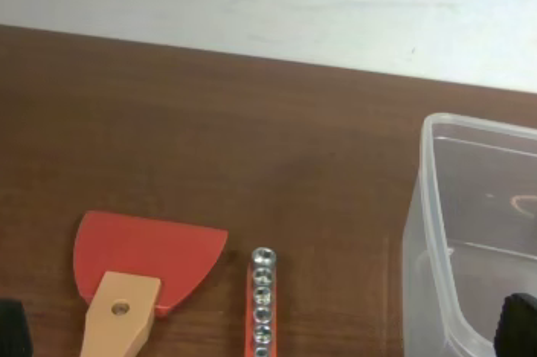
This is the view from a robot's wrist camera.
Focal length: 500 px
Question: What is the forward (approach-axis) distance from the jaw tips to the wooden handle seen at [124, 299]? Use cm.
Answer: 14.0

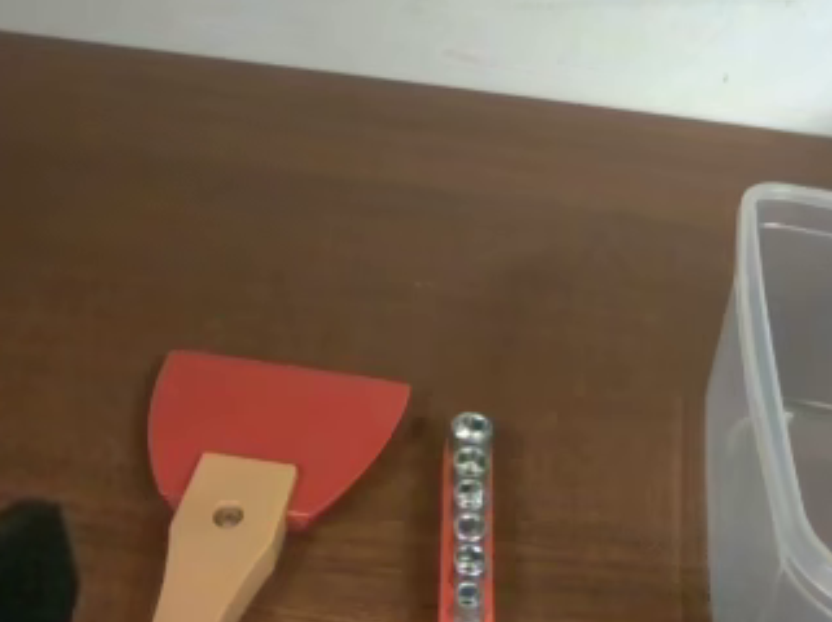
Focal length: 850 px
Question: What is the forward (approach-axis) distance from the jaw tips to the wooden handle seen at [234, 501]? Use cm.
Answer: 14.0

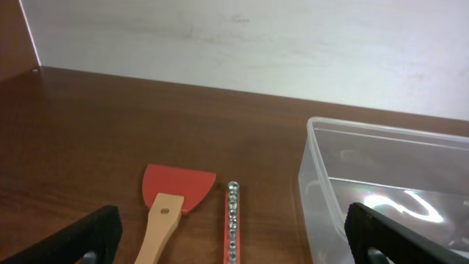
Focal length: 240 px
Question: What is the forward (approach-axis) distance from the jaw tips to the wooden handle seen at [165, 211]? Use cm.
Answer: 13.6

